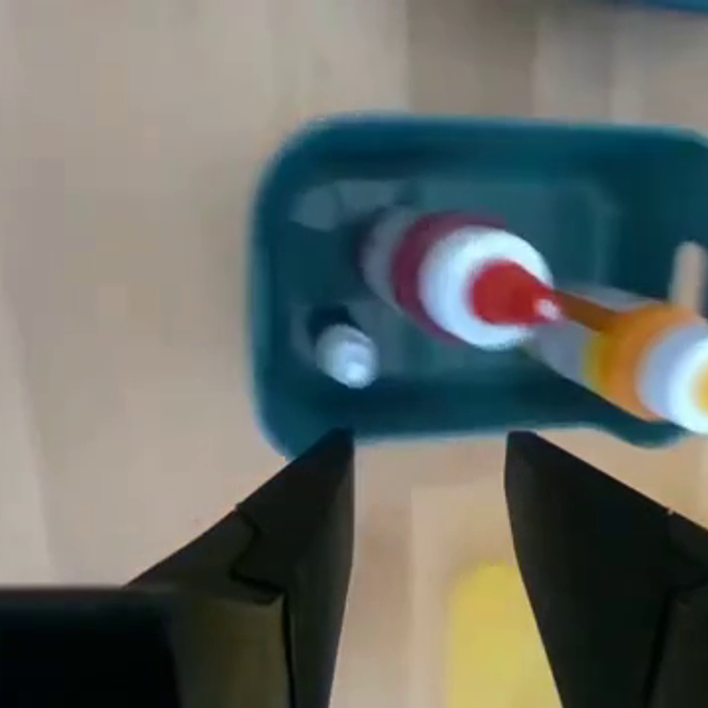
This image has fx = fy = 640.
Prompt: Which horizontal direction in the camera image points from the red-capped bottle near (463,282) toward the orange-capped bottle near (675,368): right or left?
Response: Right.

Prompt: For an observer opposite the camera and looking at it, does the small white cap near (343,354) appear to the right of the red-capped bottle near (463,282)?
Response: Yes.

